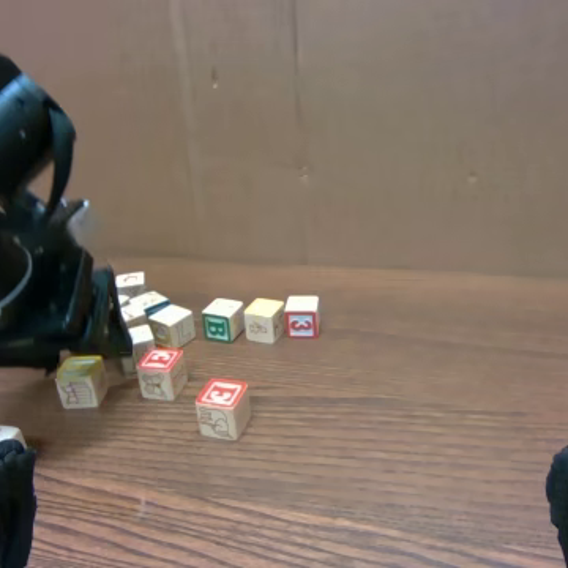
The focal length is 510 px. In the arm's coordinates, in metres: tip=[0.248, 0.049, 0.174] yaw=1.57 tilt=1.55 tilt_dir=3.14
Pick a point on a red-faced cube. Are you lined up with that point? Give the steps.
Red-faced cube: pixel (303, 305)
Going straight down, the gripper lands: below the image
Offset right in the image ≈ -0.010 m
Offset up in the image ≈ 0.360 m
Image right, in the arm's axes = (cos(yaw), sin(yaw)) = (cos(1.57), sin(1.57)) = (0.001, 1.000)
Image up, in the arm's axes = (-sin(yaw), cos(yaw)) = (-1.000, 0.001)
Move = offset right * image right + offset up * image up = -0.010 * (0.001, 1.000) + 0.360 * (-1.000, 0.001) = (-0.360, -0.010) m
Goal = tip + move = (0.248, 0.049) + (-0.360, -0.010) = (-0.112, 0.039) m
Distance to move = sqrt((-0.360)^2 + (-0.010)^2) = 0.360 m
Lined up (within 0.02 m)? 0.360 >= 0.02, so no
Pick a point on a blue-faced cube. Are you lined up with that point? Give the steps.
Blue-faced cube: pixel (223, 313)
Going straight down, the gripper lands: below the image
Offset right in the image ≈ -0.086 m
Offset up in the image ≈ 0.354 m
Image right, in the arm's axes = (cos(yaw), sin(yaw)) = (cos(1.57), sin(1.57)) = (0.001, 1.000)
Image up, in the arm's axes = (-sin(yaw), cos(yaw)) = (-1.000, 0.001)
Move = offset right * image right + offset up * image up = -0.086 * (0.001, 1.000) + 0.354 * (-1.000, 0.001) = (-0.354, -0.086) m
Goal = tip + move = (0.248, 0.049) + (-0.354, -0.086) = (-0.106, -0.037) m
Distance to move = sqrt((-0.354)^2 + (-0.086)^2) = 0.364 m
Lined up (within 0.02 m)? 0.364 >= 0.02, so no
